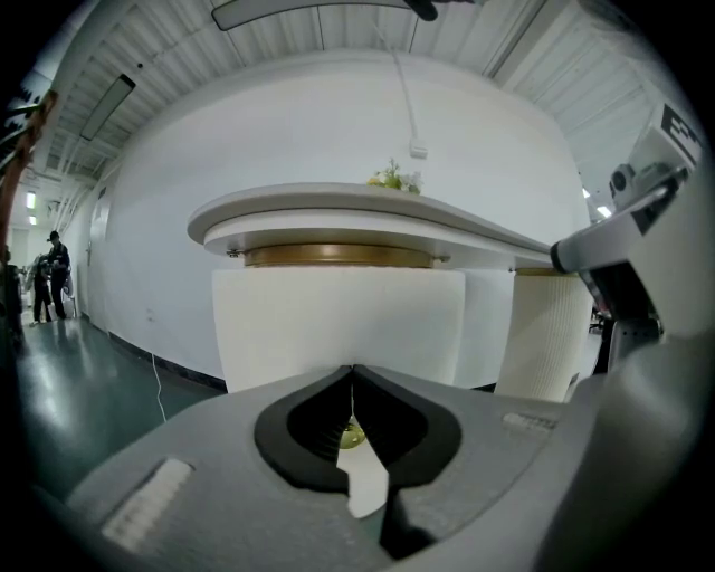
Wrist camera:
Query: depth from camera for the spot at pixel (276, 240)
I need it in m. Round it.
Result: 0.16 m
Query: So how far is the spot at pixel (216, 364) from the spot at pixel (378, 177) in m? Round it.
Result: 1.23 m
Query: I need the depth offset of the spot at pixel (216, 364) relative to the spot at pixel (324, 202), please. I need it in m. Round it.
Result: 0.62 m
Query: Which has more distance from the camera: the spot at pixel (378, 177) or the spot at pixel (492, 183)?
Result: the spot at pixel (492, 183)
